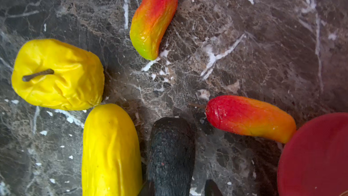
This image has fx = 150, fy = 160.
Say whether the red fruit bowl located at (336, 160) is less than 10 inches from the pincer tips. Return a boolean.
true

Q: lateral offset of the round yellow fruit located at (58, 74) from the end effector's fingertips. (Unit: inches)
3.9 inches to the left

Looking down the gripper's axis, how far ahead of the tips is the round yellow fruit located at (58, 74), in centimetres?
~6.0 centimetres

